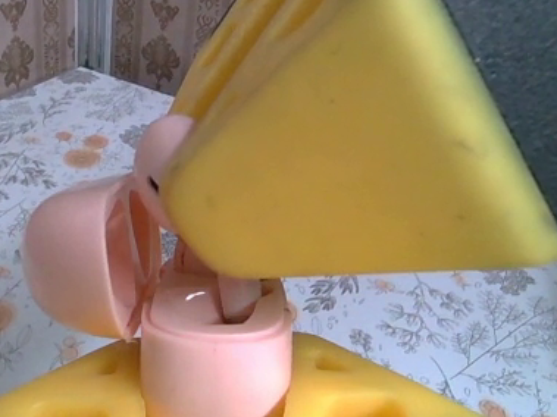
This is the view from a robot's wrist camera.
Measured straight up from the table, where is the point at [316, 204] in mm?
about 292mm
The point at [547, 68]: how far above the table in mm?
about 309mm
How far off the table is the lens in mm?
about 324mm
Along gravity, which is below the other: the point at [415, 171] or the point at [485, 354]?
the point at [485, 354]
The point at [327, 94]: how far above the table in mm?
about 304mm
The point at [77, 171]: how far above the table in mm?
about 0mm
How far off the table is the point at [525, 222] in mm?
about 296mm
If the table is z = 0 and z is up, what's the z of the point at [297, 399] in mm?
about 267mm
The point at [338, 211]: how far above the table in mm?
about 292mm
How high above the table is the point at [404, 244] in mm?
about 290mm
